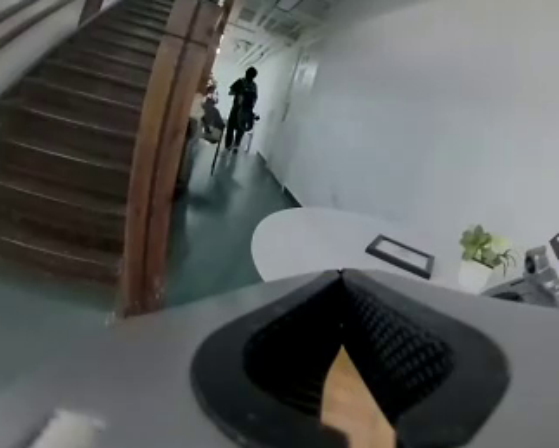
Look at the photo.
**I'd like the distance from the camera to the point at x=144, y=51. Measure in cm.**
205.8

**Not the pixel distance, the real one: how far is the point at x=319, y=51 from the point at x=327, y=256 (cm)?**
319.8

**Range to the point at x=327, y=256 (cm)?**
54.9

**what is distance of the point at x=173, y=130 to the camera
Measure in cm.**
87.7

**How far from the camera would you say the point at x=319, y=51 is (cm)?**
280.3

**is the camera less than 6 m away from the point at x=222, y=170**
Yes

